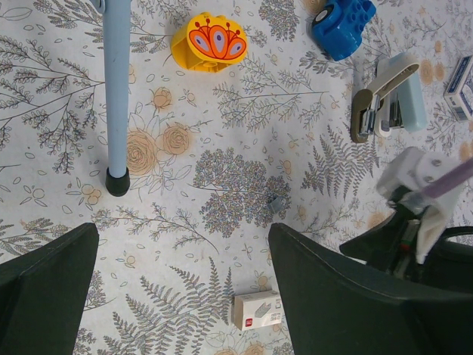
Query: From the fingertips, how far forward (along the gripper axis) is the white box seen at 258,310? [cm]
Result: Something like 3.5 cm.
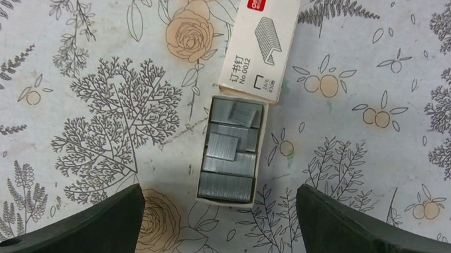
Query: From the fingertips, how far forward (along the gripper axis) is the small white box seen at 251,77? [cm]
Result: Something like 3.9 cm.
